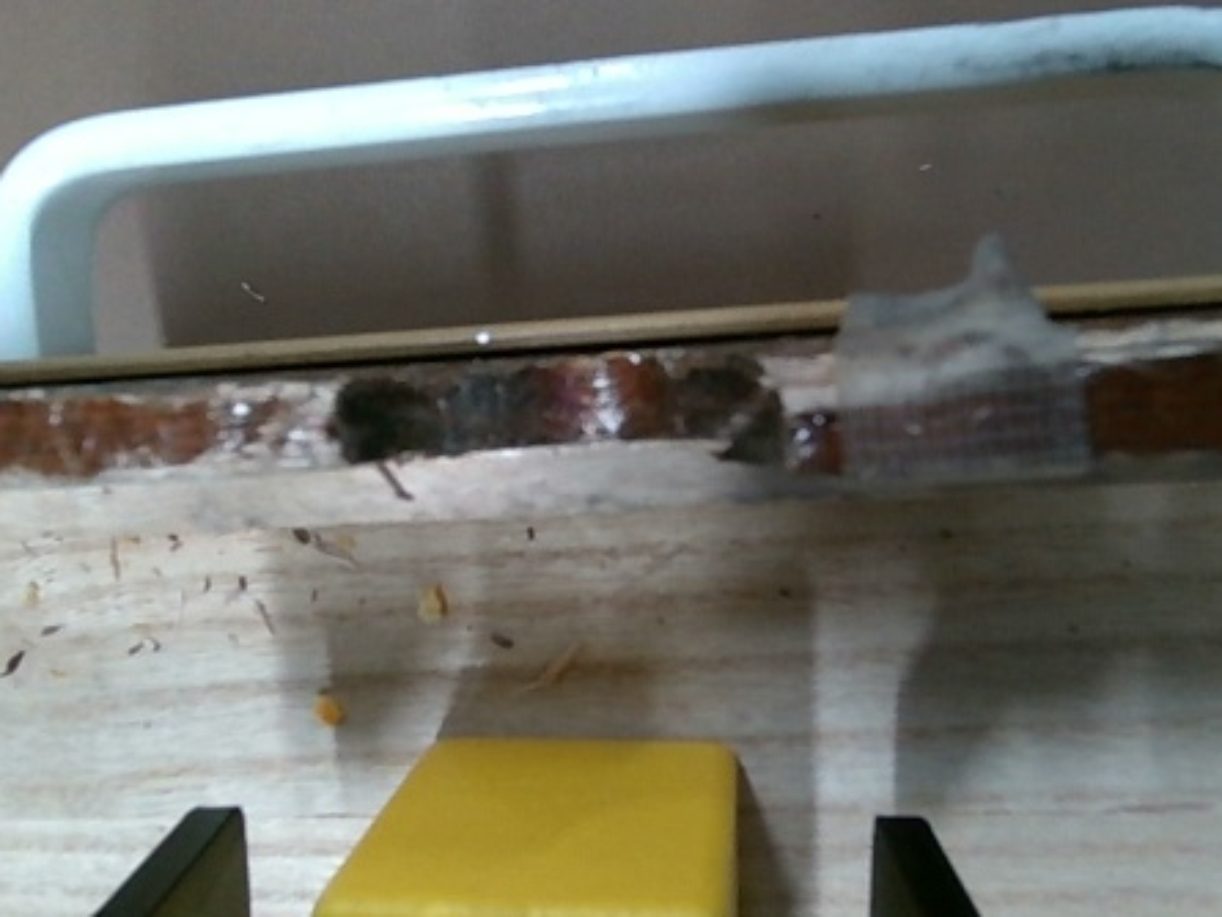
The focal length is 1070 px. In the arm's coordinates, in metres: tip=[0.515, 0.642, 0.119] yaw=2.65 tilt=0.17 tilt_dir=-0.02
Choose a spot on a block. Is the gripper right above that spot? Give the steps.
Block: at (536, 901)
Spot straight below the gripper: (570, 841)
Error right in the picture ≈ 0.004 m
Error up in the picture ≈ 0.014 m (measured parallel to the ground, though from here the point appears below the landing spot)
Picture right, in the arm's axes = (cos(yaw), sin(yaw)) = (cos(2.65), sin(2.65)) = (-0.882, 0.472)
Picture up, in the arm's axes = (-sin(yaw), cos(yaw)) = (-0.472, -0.882)
Move = error right × picture right + error up × picture up = 0.004 × (-0.882, 0.472) + 0.014 × (-0.472, -0.882) = (-0.010, -0.010) m
Target = tip + move = (0.515, 0.642) + (-0.010, -0.010) = (0.505, 0.632) m
Length of the move = √((-0.010)² + (-0.010)²) = 0.014 m
Lined up (within 0.02 m)? 0.014 < 0.02, so yes
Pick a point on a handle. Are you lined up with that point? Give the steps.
Handle: at (635, 78)
Spot straight below the gripper: (570, 841)
Error right in the picture ≈ 0.013 m
Error up in the picture ≈ 0.110 m
Picture right, in the arm's axes = (cos(yaw), sin(yaw)) = (cos(2.65), sin(2.65)) = (-0.882, 0.472)
Picture up, in the arm's axes = (-sin(yaw), cos(yaw)) = (-0.472, -0.882)
Move = error right × picture right + error up × picture up = 0.013 × (-0.882, 0.472) + 0.110 × (-0.472, -0.882) = (-0.063, -0.091) m
Target = tip + move = (0.515, 0.642) + (-0.063, -0.091) = (0.452, 0.551) m
Length of the move = √((-0.063)² + (-0.091)²) = 0.111 m
Lined up (within 0.02 m)? 0.111 ≥ 0.02, so no
